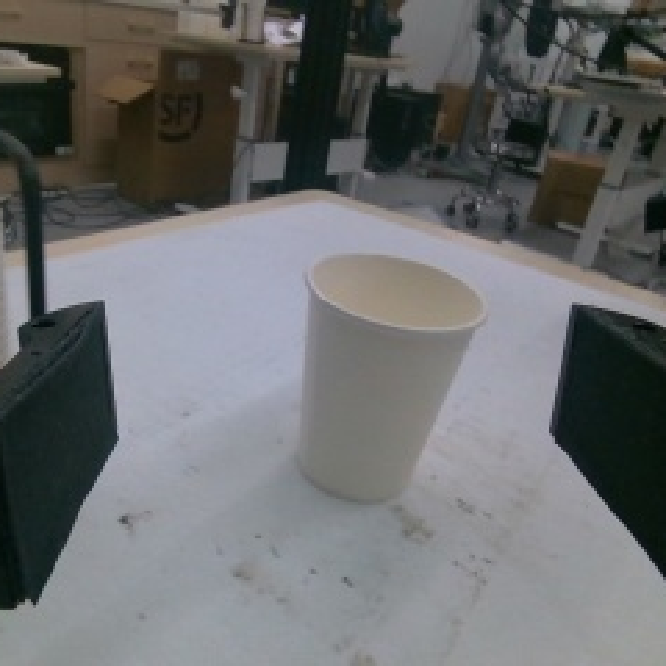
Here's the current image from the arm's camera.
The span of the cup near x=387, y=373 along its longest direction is 108 millimeters.
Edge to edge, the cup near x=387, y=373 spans 58 millimeters.
